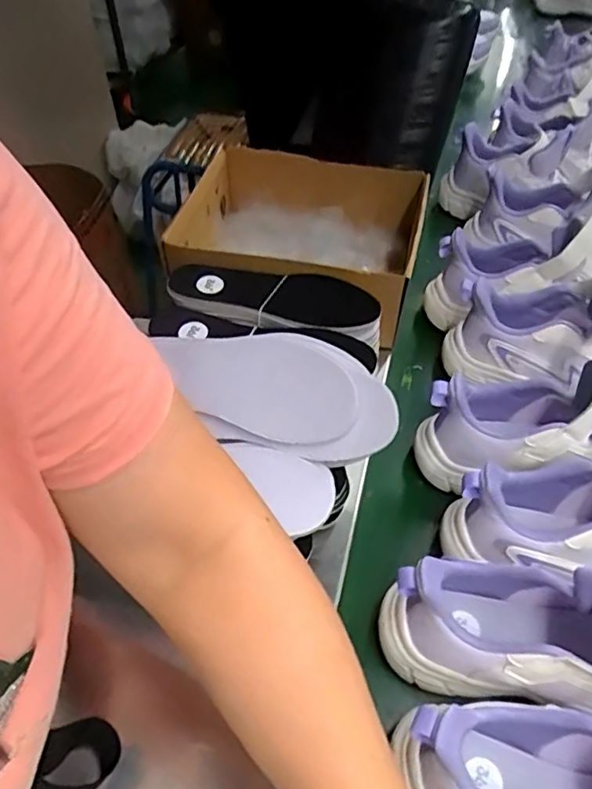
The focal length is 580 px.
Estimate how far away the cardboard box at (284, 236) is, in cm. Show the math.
Edges: (175, 214), (411, 277)
Real span ≈ 29.0 cm
Span in pixels = sqrt((411 - 175)^2 + (277 - 214)^2) = 244 px
Distance from the camera = focal length * real span / span in pixels = 580 * 29.0 / 244 = 68.9 cm
